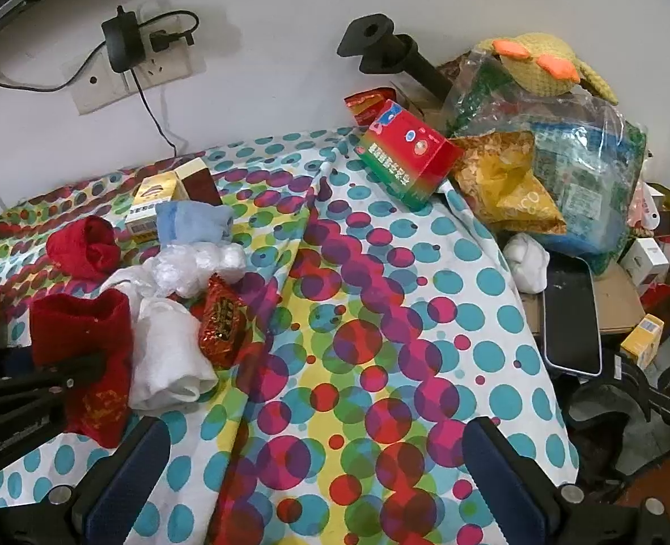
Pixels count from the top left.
The point at (168, 164) is how far from the camera? Answer: Approximately 16.8 inches
What's nearer the camera in this picture, the phone at (572, 325) or the point at (46, 486)? Answer: The point at (46, 486)
Judging from the image, how far is the phone at (572, 325) from the point at (46, 486)? Answer: Approximately 19.6 inches
Can you tell if the point at (258, 299) is closer to the camera than the point at (351, 495)? Answer: No
Given the point at (531, 147) and the point at (201, 438), return the one closer to the camera. Answer: The point at (201, 438)
I want to know how far the point at (29, 349) is from the camera. Answer: Approximately 5.7 inches
